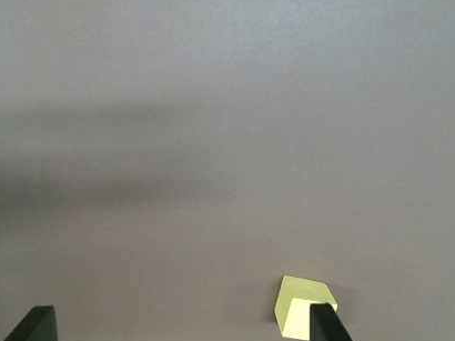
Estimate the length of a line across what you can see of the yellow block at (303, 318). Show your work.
Real size ≈ 8.0 cm
Edge pixels: (300, 339), (311, 280)
Size in the image = √((311 − 300)² + (339 − 280)²) = 60 px
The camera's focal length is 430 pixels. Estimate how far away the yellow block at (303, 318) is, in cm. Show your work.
Distance from the camera = focal length × real size / size in the image = 430 × 8.0 / 60 = 57.3 cm
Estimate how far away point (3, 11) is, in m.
0.514
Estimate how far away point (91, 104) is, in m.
0.544
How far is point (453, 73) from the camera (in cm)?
54.7
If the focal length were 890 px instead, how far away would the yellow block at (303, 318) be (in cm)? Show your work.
Distance from the camera = focal length × real size / size in the image = 890 × 8.0 / 60 = 118.7 cm
